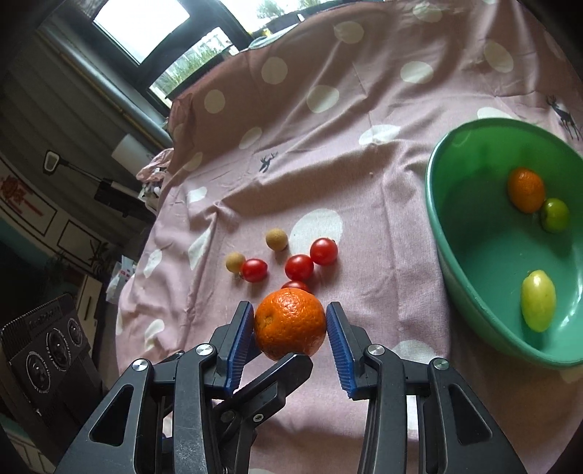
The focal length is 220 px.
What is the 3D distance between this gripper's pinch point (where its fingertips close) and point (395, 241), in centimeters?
11.3

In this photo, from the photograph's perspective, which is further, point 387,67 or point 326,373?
point 387,67

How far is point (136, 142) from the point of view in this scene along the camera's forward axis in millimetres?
887

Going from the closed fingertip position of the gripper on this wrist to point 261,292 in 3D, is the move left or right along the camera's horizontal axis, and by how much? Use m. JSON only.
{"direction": "left", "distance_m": 0.035}

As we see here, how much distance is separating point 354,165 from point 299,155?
10.7cm

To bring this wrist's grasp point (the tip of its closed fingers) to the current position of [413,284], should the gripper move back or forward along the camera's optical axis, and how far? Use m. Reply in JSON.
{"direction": "forward", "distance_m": 0.025}

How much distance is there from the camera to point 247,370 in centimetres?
21.2

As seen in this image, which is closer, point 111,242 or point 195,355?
point 195,355

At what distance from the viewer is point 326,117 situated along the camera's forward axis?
0.35 metres

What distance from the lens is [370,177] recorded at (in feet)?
0.79

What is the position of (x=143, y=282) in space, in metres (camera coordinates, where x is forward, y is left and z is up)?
(0.422, 0.331, -0.071)

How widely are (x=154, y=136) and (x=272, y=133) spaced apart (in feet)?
3.16

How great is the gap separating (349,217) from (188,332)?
24.3cm

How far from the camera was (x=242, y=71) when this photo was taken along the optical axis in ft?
1.36

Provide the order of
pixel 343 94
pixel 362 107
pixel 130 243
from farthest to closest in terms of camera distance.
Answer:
pixel 130 243 → pixel 343 94 → pixel 362 107

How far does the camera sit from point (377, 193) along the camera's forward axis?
22.5 cm

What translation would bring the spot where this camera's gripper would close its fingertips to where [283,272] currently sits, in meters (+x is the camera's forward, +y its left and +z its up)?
(0.126, 0.009, 0.011)

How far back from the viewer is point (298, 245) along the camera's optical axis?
26.4cm

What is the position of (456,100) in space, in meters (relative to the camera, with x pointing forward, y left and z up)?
(0.229, -0.271, 0.244)

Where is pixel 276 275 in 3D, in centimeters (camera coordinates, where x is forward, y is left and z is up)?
(25.9, 1.7, -2.9)

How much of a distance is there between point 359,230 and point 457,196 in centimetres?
10.9

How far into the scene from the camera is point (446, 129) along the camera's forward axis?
0.22 meters

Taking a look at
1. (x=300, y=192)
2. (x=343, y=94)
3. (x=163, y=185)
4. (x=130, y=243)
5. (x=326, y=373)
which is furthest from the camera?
(x=130, y=243)

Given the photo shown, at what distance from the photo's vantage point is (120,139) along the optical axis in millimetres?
908

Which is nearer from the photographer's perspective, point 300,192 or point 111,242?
point 300,192

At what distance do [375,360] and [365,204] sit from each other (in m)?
0.19

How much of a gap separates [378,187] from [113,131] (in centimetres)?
141.6
